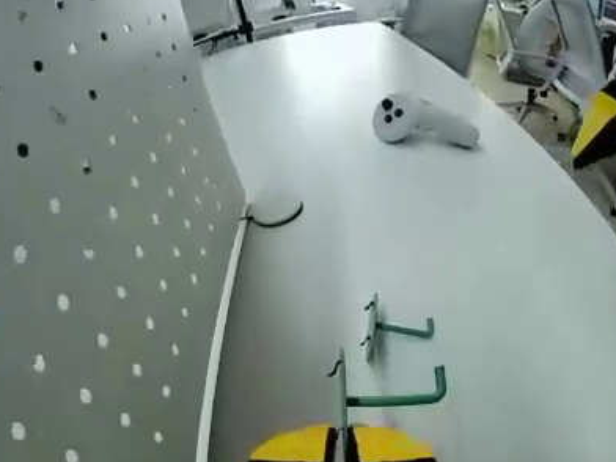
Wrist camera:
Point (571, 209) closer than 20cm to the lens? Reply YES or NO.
NO.
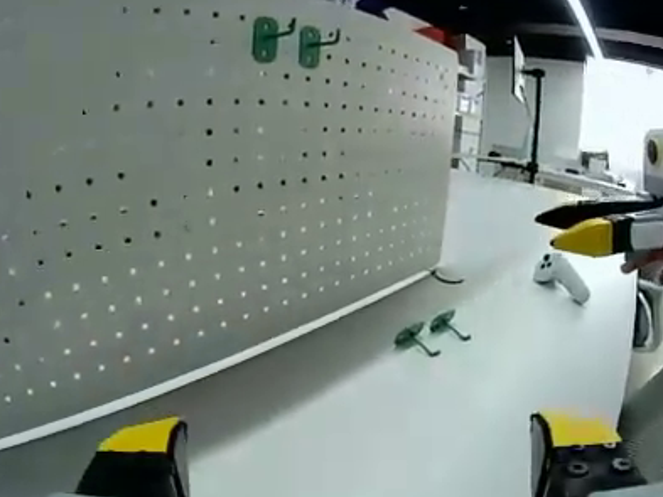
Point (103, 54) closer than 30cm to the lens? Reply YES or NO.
YES.
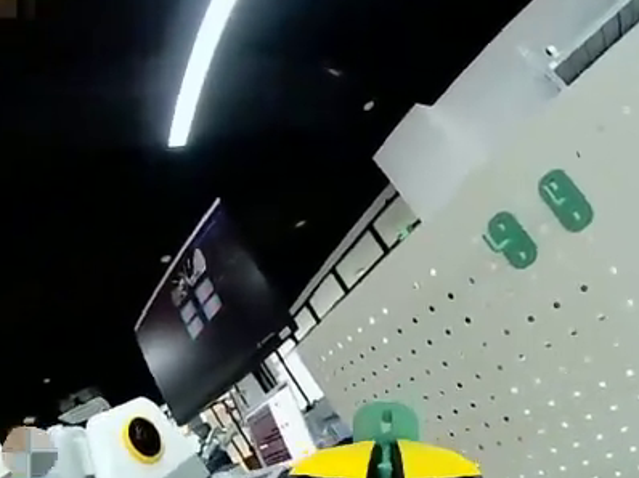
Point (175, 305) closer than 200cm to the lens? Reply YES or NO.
YES.
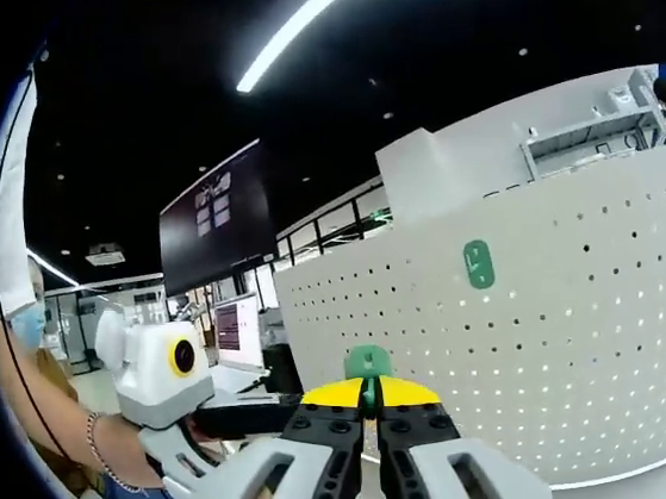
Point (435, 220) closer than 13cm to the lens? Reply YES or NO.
NO.
